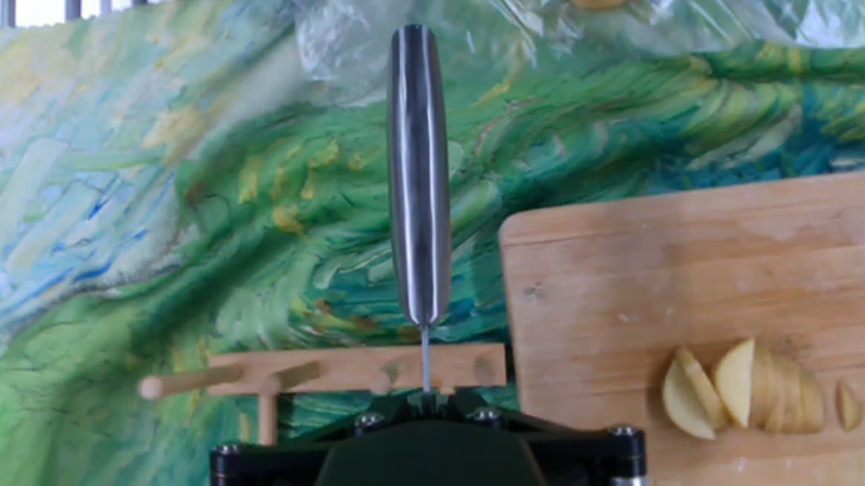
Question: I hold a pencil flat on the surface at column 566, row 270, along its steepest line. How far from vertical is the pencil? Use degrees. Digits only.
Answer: 83

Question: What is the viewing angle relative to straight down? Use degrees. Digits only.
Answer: 7

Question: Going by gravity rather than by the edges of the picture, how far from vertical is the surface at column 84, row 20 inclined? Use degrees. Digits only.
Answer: 90

